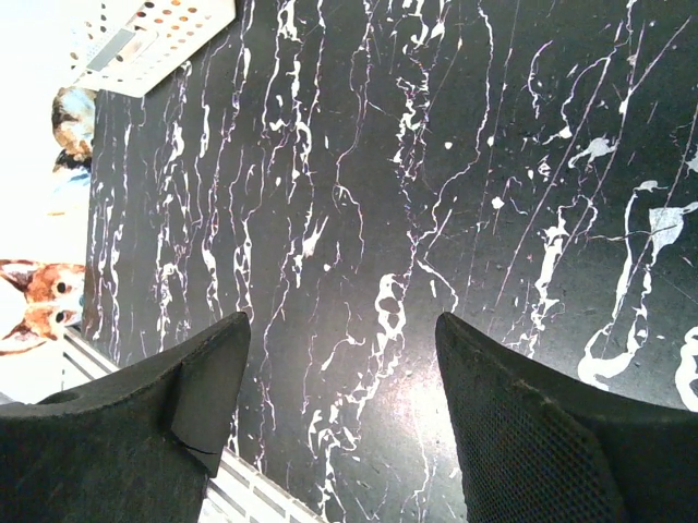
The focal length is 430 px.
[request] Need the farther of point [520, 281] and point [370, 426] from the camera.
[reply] point [370, 426]
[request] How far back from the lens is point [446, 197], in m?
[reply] 0.264
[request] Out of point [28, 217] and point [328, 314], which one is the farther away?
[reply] point [28, 217]
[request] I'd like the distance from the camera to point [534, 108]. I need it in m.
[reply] 0.231
